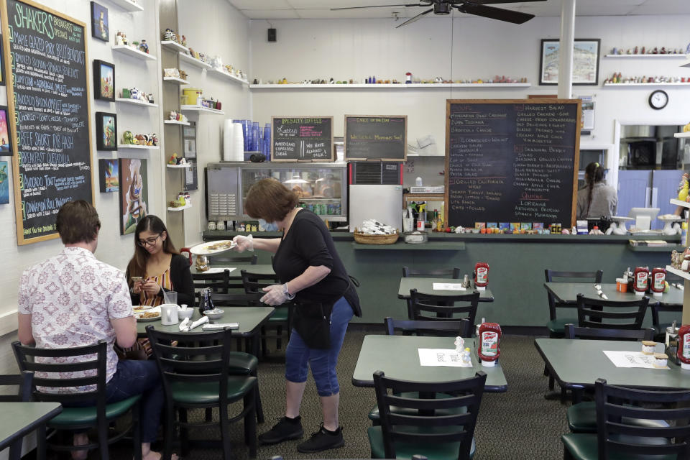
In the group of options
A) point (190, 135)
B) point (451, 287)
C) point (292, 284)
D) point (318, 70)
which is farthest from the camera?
point (318, 70)

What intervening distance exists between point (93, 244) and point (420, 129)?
646 cm

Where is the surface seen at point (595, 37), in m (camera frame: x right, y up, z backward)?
(3.52, 2.70, -8.30)

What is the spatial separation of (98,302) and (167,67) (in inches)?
121

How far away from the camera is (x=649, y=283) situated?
438 centimetres

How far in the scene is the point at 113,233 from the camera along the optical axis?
14.2 feet

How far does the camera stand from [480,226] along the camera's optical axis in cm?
591

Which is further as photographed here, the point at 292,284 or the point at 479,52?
the point at 479,52

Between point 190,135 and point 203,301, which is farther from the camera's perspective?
point 190,135

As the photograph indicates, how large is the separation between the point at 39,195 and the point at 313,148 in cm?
333

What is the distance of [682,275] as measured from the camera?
2932 millimetres

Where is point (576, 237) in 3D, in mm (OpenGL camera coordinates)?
(2224, -73, -5695)

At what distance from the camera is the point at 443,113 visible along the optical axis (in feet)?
28.0

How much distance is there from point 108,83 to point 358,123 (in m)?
2.73

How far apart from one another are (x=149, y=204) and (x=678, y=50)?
7.46 m

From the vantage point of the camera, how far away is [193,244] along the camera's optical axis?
592cm

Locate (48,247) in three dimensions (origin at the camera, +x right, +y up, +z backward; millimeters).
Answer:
(-1771, -105, -3535)

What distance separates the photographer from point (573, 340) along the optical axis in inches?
123

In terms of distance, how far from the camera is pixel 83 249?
2727 mm

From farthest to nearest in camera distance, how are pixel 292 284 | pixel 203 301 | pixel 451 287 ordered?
pixel 451 287 → pixel 203 301 → pixel 292 284

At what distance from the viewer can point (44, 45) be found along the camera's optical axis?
343 centimetres

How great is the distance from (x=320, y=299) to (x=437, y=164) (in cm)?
577
